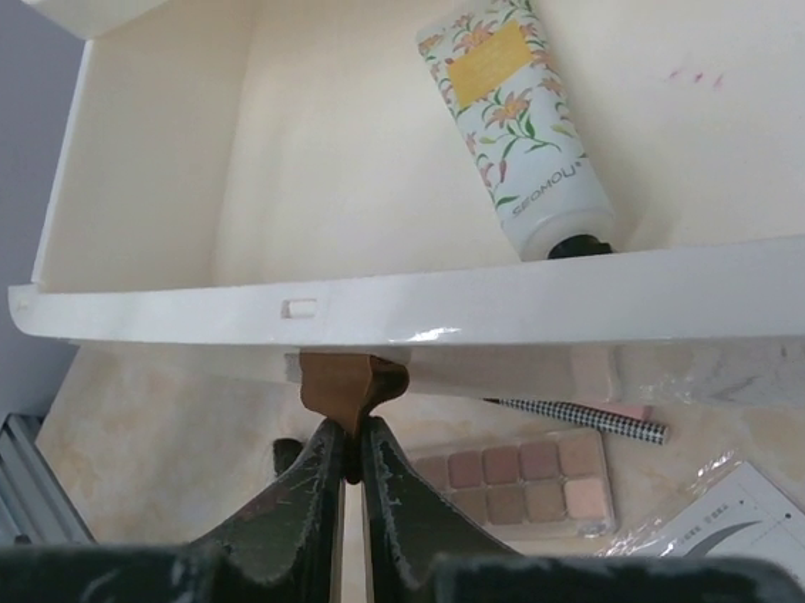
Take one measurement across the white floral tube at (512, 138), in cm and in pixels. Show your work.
Actual size ≈ 2.7 cm
Edge pixels: (473, 156), (569, 112)
Apparent size = √((569 − 473)² + (156 − 112)²) = 106 px
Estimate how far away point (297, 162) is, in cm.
23.2
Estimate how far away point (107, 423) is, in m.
0.552
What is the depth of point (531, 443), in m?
0.325
